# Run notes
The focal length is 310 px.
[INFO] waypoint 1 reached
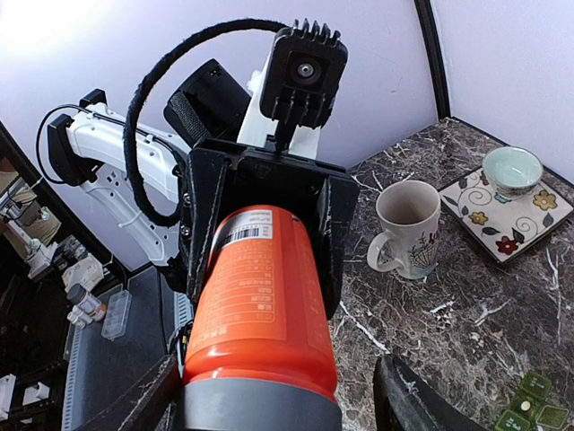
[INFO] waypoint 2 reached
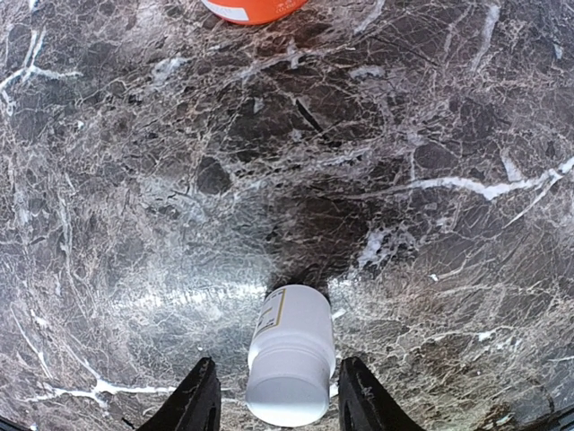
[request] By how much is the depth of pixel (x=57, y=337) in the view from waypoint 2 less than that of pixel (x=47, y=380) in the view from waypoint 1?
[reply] 16.1 inches
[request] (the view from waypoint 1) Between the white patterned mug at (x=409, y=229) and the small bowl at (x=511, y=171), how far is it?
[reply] 11.9 inches
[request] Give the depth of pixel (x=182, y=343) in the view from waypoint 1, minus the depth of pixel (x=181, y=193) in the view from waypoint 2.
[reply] 15.9 inches
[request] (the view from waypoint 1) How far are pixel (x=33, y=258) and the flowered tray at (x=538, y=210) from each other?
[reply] 64.0 inches
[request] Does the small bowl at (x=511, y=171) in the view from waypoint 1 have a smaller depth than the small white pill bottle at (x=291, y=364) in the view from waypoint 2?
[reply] no
